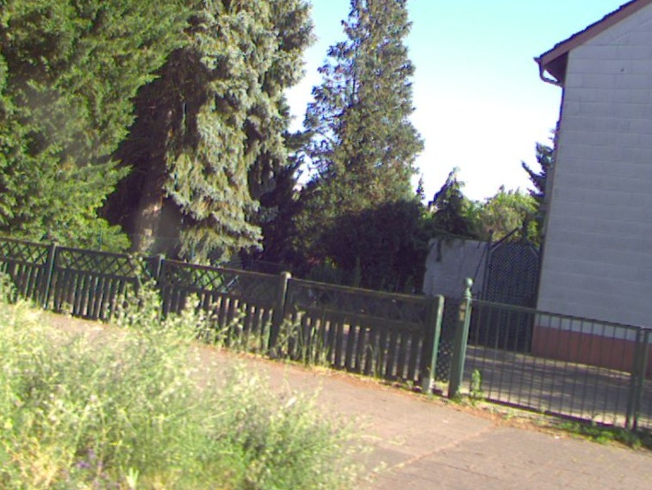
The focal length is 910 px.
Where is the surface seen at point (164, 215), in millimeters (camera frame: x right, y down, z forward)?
(-4078, -710, 22522)

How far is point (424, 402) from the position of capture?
30.7 ft

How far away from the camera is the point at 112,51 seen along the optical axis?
45.6 feet

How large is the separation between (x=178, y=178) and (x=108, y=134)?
5482mm

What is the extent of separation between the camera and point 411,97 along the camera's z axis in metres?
29.5

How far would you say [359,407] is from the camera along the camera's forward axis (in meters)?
8.49

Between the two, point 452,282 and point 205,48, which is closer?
point 205,48

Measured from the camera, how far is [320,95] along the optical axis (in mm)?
29742

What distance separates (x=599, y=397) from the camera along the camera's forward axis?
41.9 ft

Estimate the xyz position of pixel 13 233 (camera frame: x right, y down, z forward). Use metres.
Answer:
(-5.18, -0.19, 14.69)

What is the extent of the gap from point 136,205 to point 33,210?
8115 millimetres

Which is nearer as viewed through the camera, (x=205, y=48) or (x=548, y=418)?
(x=548, y=418)

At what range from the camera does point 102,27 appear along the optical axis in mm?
13493

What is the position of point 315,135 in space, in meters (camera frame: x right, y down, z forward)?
(-0.36, -3.35, 28.98)

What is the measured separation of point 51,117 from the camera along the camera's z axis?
1495 centimetres

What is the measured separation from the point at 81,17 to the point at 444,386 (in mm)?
7948

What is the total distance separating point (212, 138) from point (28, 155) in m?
5.97

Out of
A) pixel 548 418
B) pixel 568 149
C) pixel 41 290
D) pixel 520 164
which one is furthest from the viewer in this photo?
pixel 520 164

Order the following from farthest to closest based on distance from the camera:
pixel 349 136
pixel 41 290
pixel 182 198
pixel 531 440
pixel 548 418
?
pixel 349 136 → pixel 182 198 → pixel 41 290 → pixel 548 418 → pixel 531 440

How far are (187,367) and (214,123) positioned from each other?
14839mm

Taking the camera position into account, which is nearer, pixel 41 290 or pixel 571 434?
pixel 571 434

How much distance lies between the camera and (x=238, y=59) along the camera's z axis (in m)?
19.1

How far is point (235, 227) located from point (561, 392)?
32.3ft
